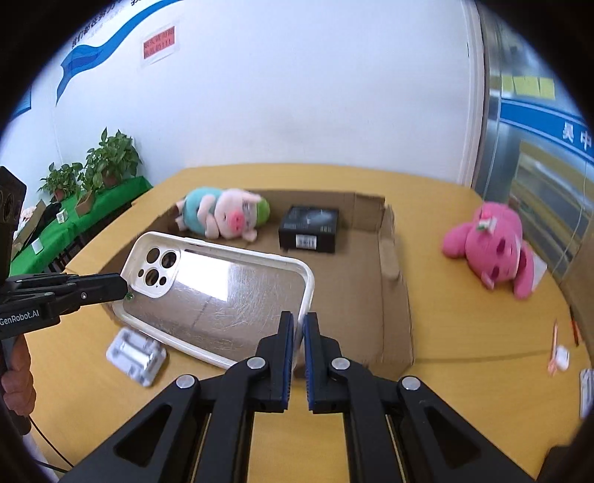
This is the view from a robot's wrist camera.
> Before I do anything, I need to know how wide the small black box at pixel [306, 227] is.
99 mm
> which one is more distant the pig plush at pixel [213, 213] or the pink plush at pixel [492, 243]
the pig plush
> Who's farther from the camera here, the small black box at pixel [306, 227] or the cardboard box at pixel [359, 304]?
the small black box
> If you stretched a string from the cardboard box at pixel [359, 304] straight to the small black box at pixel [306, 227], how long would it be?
160 mm
